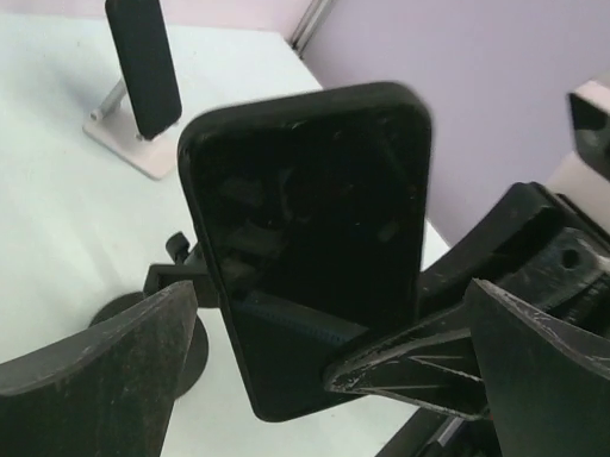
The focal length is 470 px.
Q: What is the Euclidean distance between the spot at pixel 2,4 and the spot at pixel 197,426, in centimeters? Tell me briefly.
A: My estimate is 57.5 centimetres.
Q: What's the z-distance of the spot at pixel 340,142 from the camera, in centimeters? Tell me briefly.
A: The depth is 13.1 centimetres.
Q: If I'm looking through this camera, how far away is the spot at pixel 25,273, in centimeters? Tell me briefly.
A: 44.0 centimetres or so.
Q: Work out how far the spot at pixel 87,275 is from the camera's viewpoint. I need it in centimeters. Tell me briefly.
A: Its depth is about 46.7 centimetres.
